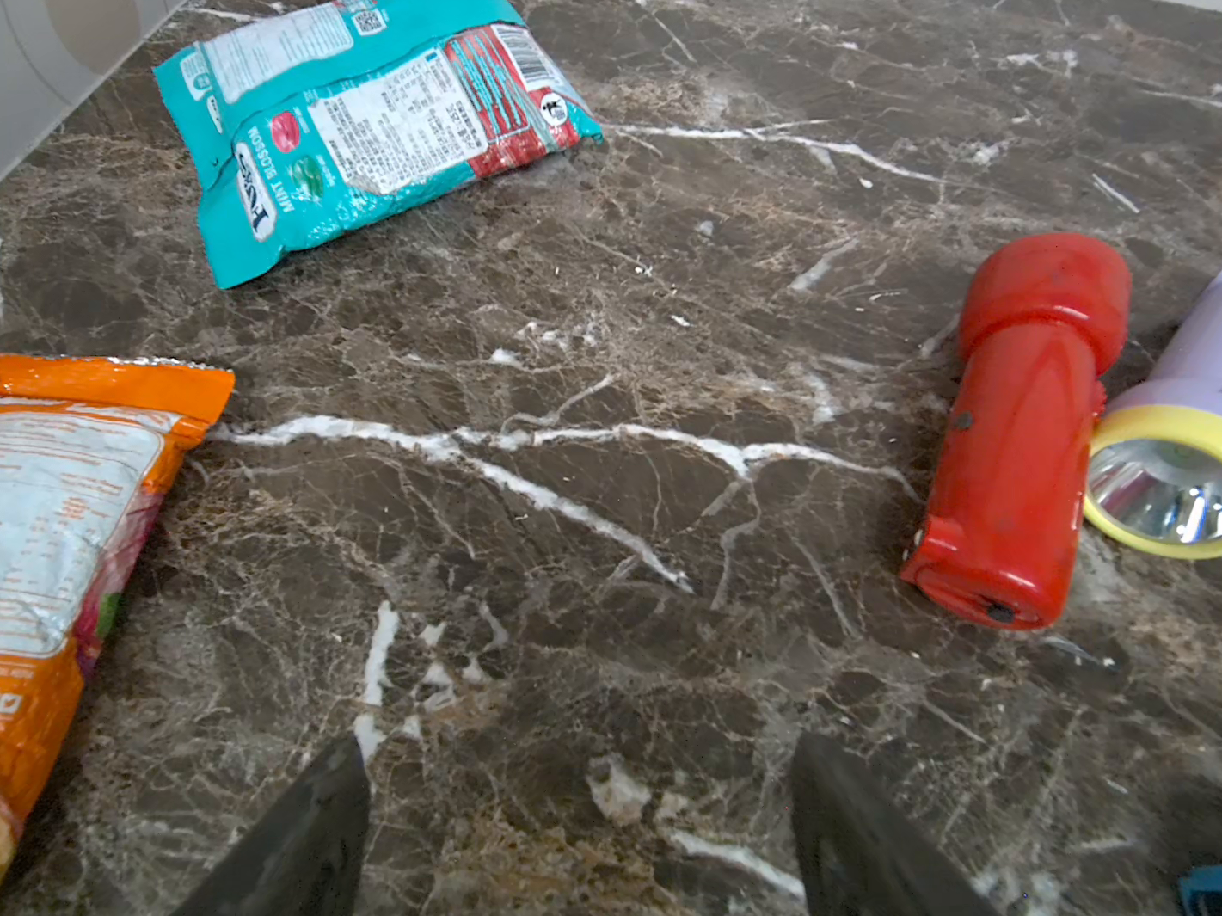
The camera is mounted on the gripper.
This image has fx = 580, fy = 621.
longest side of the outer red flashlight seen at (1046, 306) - 123 mm.
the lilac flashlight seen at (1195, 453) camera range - 161 mm.
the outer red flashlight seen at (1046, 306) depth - 182 mm.
